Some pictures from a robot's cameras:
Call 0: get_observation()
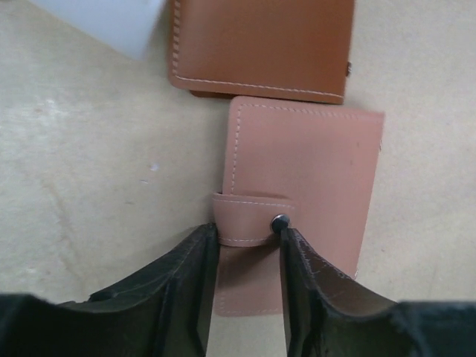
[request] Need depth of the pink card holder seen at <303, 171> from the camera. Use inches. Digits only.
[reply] 5.7
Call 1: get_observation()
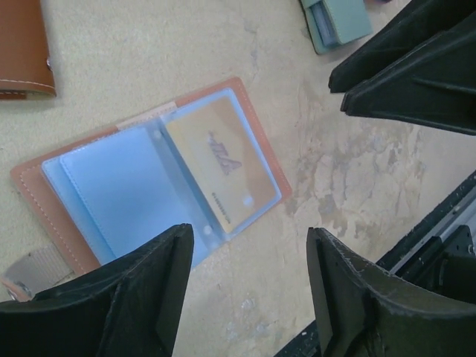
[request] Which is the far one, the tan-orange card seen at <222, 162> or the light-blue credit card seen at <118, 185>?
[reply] tan-orange card
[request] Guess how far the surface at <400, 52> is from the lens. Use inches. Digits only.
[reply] 7.1
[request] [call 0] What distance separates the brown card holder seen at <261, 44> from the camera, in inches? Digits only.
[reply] 4.9
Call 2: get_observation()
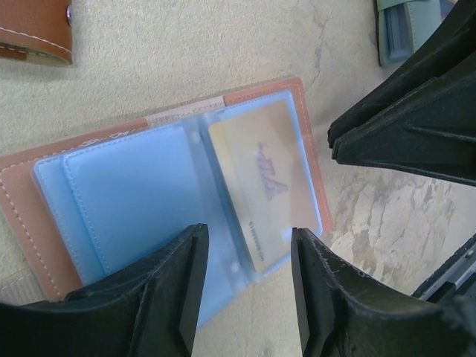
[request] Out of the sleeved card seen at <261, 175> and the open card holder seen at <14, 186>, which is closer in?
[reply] open card holder
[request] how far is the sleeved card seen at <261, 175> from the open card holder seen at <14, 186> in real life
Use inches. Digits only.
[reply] 4.3
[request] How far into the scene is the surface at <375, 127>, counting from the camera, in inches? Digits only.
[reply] 6.1
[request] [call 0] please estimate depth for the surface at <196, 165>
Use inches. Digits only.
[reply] 5.9
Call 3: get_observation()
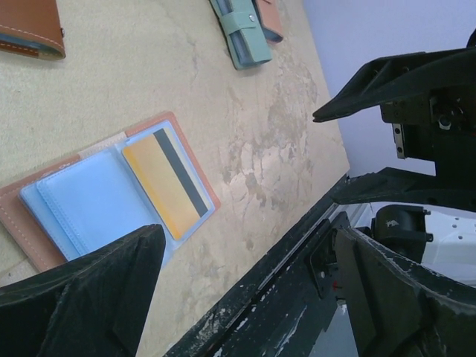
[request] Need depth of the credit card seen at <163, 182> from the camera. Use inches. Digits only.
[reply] 10.7
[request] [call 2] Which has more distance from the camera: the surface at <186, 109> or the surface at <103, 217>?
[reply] surface at <186, 109>
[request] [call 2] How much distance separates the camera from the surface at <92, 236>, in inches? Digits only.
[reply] 4.8
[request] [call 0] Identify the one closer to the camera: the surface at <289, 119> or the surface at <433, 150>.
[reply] surface at <289, 119>
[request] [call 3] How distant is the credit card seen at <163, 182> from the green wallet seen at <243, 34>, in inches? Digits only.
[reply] 9.0
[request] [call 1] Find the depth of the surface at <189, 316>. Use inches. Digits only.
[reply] 8.7
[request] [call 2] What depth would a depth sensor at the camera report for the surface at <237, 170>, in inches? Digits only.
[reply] 6.6
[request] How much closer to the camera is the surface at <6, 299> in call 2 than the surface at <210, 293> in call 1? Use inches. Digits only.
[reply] 4.3
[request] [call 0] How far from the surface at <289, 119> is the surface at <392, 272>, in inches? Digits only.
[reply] 5.1
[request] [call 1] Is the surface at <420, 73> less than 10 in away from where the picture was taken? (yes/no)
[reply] yes
